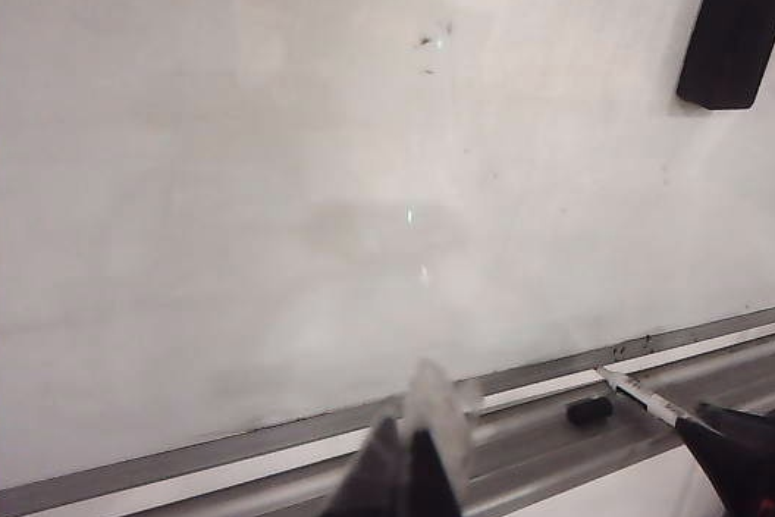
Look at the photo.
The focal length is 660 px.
The straight-line distance between the gripper tips and the black eraser is 38.5 centimetres.
I need to move sideways to line up with the whiteboard tray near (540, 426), and the move is 6.1 centimetres right.
Projected onto the approach axis, the distance from the fingertips to the whiteboard tray comes to 26.6 centimetres.
